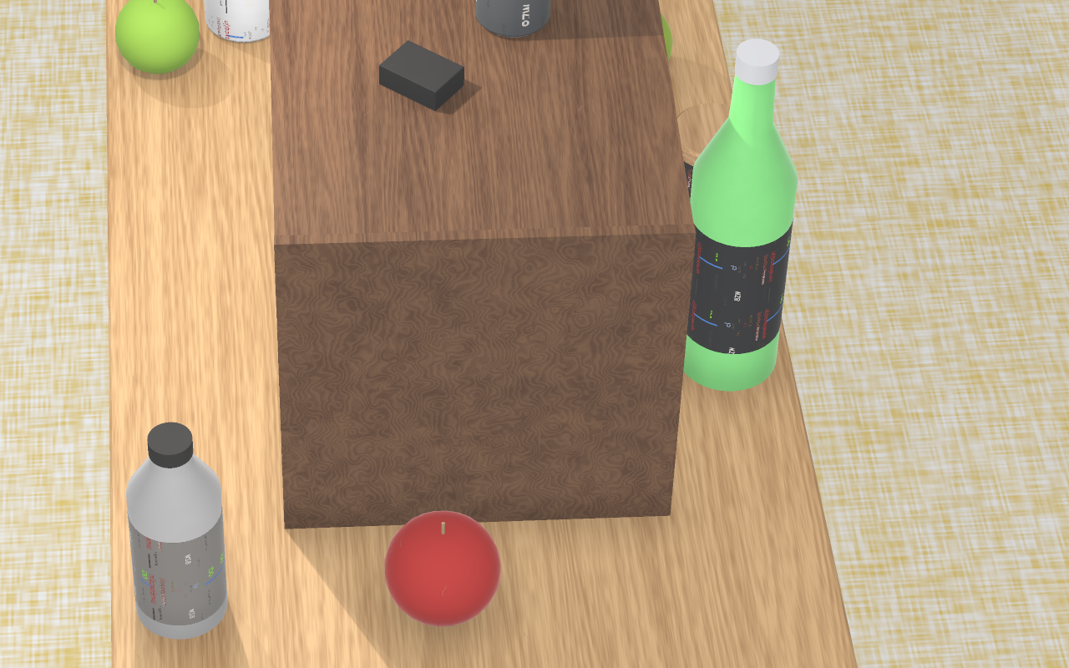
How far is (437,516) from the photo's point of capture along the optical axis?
2.232 metres

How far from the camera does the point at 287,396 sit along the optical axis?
2218 millimetres

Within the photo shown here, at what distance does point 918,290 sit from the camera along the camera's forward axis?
11.468 ft

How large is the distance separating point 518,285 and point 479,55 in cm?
19.3

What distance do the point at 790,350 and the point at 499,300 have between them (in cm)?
129.4

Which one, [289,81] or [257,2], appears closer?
[289,81]

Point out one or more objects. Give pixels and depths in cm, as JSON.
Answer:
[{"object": "block", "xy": [421, 75], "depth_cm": 221.3}]

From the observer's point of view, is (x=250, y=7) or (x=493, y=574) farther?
(x=250, y=7)

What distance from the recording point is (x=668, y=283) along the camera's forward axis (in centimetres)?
216.7

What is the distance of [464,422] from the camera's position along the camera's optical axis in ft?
7.381

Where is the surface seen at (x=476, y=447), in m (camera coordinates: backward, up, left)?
(-2.268, -0.080, 0.041)

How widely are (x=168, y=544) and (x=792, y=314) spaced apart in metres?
1.407

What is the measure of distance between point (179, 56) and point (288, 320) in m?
0.531

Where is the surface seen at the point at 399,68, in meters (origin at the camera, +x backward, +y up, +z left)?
(-2.218, 0.183, 0.093)

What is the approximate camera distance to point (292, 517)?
90.82 inches

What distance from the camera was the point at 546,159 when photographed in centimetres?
218.3

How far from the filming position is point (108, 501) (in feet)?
10.643
